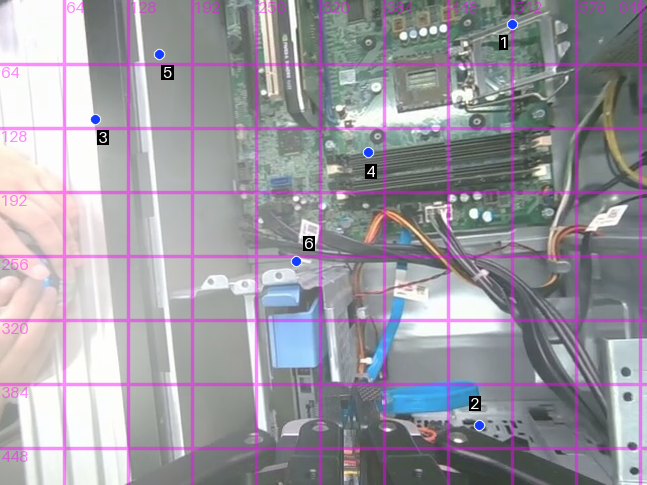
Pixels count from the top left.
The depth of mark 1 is 0.29 meters.
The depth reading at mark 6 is 0.34 meters.
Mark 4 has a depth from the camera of 0.31 meters.
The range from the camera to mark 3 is 0.19 meters.
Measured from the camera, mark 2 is 0.30 meters away.
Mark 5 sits 0.22 meters from the camera.
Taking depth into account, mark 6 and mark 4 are 0.11 meters apart.
